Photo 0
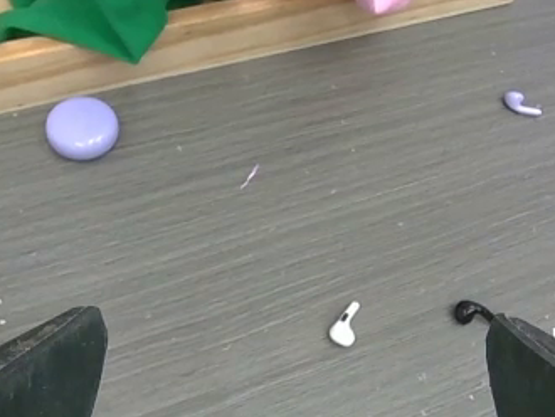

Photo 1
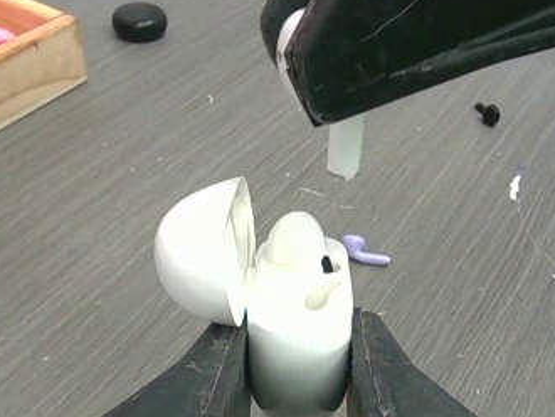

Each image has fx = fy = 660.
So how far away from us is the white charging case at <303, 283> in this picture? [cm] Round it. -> about 13 cm
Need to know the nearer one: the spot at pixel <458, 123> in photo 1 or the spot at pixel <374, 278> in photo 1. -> the spot at pixel <374, 278> in photo 1
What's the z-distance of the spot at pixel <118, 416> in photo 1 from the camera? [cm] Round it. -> about 9 cm
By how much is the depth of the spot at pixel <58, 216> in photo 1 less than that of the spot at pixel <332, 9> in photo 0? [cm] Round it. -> 10 cm
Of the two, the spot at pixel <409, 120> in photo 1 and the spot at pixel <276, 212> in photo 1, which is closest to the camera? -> the spot at pixel <276, 212> in photo 1
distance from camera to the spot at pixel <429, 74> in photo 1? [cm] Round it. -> about 10 cm
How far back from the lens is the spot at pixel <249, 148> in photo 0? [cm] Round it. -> about 49 cm
